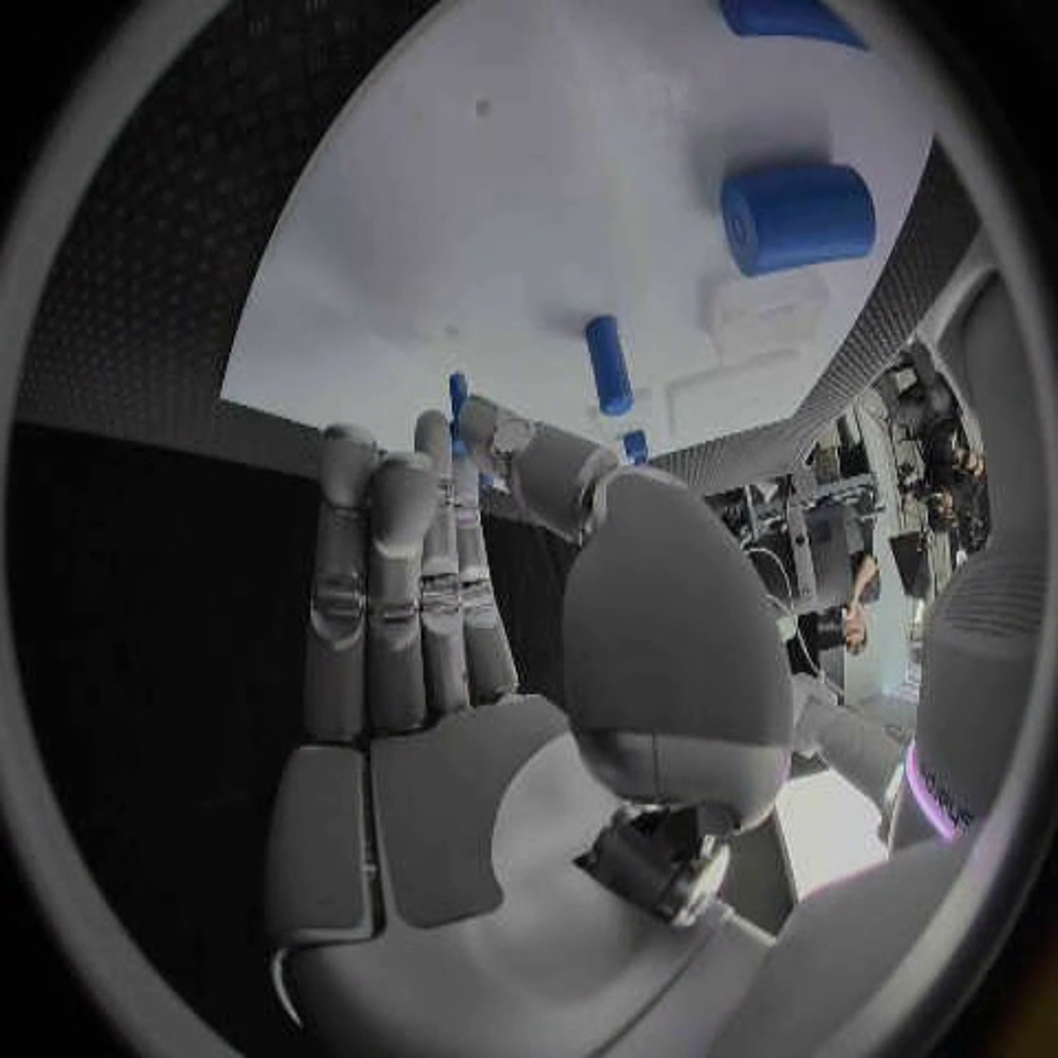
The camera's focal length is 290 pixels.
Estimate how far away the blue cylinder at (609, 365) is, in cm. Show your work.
Real size: about 4.1 cm
Edge pixels: (600, 319), (619, 414)
Apparent size = sqrt((619 - 600)^2 + (414 - 319)^2) = 97 px
Distance from the camera = focal length * real size / apparent size = 290 * 4.1 / 97 = 12.3 cm
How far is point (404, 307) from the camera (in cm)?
11.4
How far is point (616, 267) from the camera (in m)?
0.11
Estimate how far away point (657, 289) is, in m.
0.12
